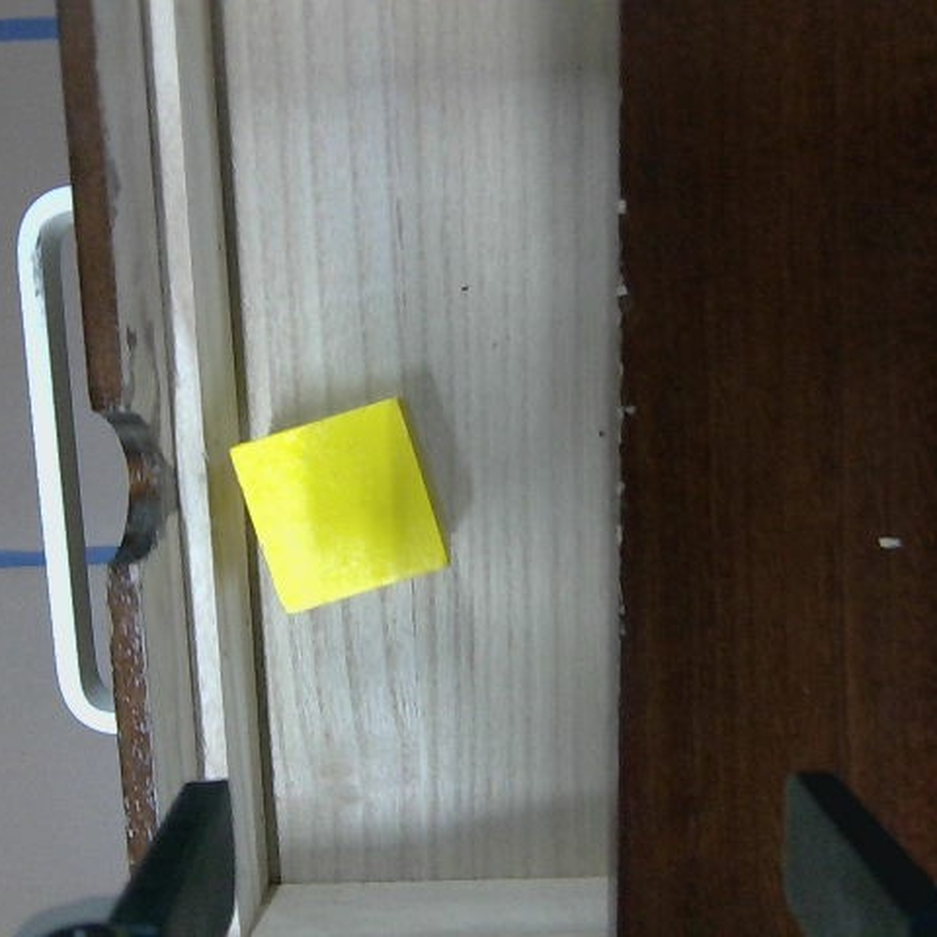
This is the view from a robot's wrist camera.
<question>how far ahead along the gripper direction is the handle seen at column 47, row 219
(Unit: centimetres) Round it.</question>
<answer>11 centimetres</answer>
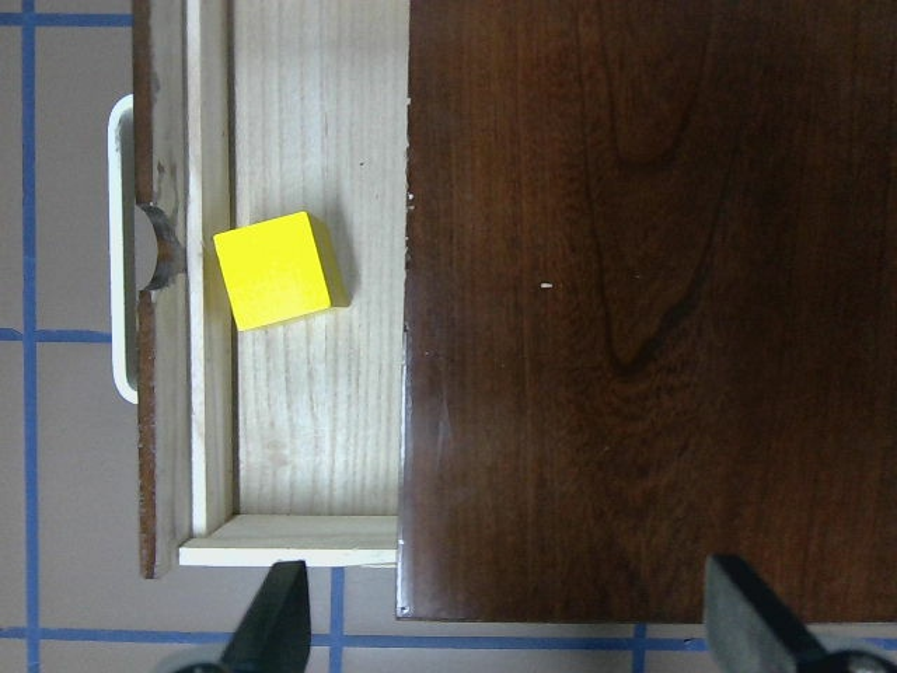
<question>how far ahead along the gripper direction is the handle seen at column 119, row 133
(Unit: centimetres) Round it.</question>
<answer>20 centimetres</answer>
